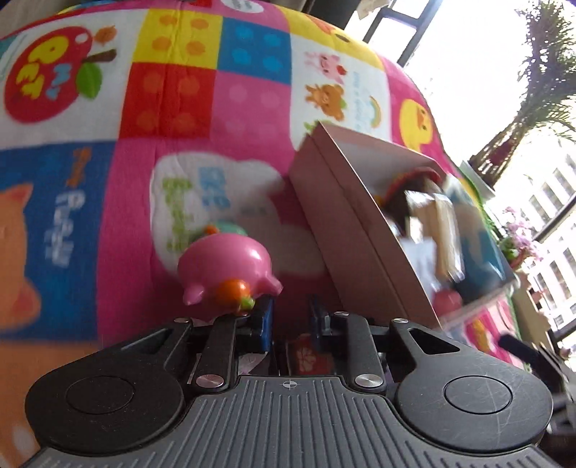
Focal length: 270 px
* **Euclidean distance the surface at column 301, row 156 to the surface at column 416, row 394:** 22.8 cm
* **spatial distance the surface at column 279, row 260 to the surface at column 212, row 27:** 29.5 cm
* **the surface at column 412, row 310 distance from lens:** 13.7 cm
* **the surface at column 279, row 260 depth from viewpoint:** 19.9 cm
* **the surface at column 416, row 394/the surface at column 157, row 112 closer to camera:** the surface at column 416, row 394
* **the surface at column 212, row 27 distance from viewpoint:** 24.8 cm
